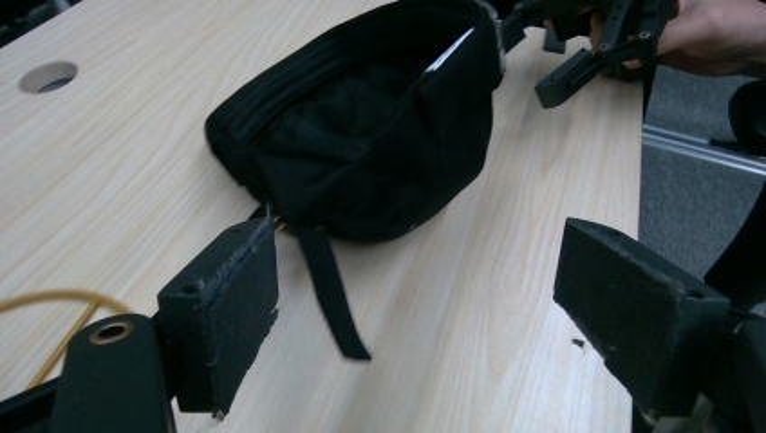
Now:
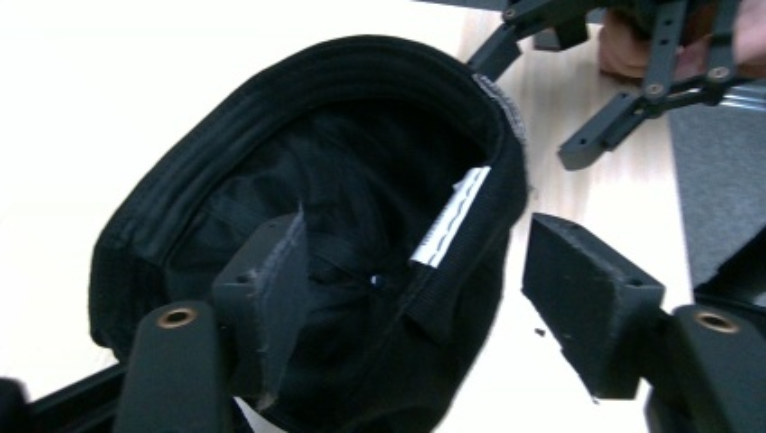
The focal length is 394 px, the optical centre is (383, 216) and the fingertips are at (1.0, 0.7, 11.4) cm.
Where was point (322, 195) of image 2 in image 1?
[365, 122]
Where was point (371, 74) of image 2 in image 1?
[411, 29]
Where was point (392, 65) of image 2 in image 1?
[427, 15]
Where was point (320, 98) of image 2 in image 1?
[375, 48]
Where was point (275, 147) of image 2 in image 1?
[336, 85]
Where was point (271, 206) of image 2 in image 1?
[327, 124]
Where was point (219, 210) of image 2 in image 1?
[289, 121]
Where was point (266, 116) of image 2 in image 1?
[334, 59]
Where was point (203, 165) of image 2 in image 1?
[284, 86]
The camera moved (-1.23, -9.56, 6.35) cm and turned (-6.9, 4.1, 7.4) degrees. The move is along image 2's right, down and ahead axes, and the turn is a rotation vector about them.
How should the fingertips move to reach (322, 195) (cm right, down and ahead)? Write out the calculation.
Same point in image 1: (365, 122)
Lens distortion: small
Without the rotation = (365, 122) rotated by (6.9, -4.1, -7.4) degrees = (320, 75)
Disparity in y = 75 − 195 = -120 px
Pixels from centre = 75 − 216 = -141 px
Depth = (focal length × move down − pixels from centre × move ahead) / disparity = (394 × (-9.56) − (-141) × 6.35) / (-120) = (-3766.64 − (-895.35)) / (-120) = -2871.29 / (-120) = 23.9 cm
Right of the camera = (x − centre x) × depth / focal length = (322 − 383) × 23.9 / 394 = -3.7 cm
Down from the camera = (y − centre y) × depth / focal length = (195 − 216) × 23.9 / 394 = -1.3 cm
From the fingertips = (right, down, depth) − fingertips = (-3.7, -1.3, 23.9) − (1.0, 0.7, 11.4) = (-4.7, -2.0, 12.5) cm
Between the fingers? no
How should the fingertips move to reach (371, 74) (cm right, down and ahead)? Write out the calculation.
Same point in image 1: (411, 29)
Lens distortion: small
Without the rotation = (411, 29) rotated by (6.9, -4.1, -7.4) degrees = (355, -33)
Disparity in y = -33 − 74 = -107 px
Pixels from centre = -33 − 216 = -249 px
Depth = (focal length × move down − pixels from centre × move ahead) / disparity = (394 × (-9.56) − (-249) × 6.35) / (-107) = (-3766.64 − (-1581.15)) / (-107) = -2185.49 / (-107) = 20.4 cm
Right of the camera = (x − centre x) × depth / focal length = (371 − 383) × 20.4 / 394 = -0.6 cm
Down from the camera = (y − centre y) × depth / focal length = (74 − 216) × 20.4 / 394 = -7.4 cm
From the fingertips = (right, down, depth) − fingertips = (-0.6, -7.4, 20.4) − (1.0, 0.7, 11.4) = (-1.6, -8.1, 9.0) cm
Between the fingers? no
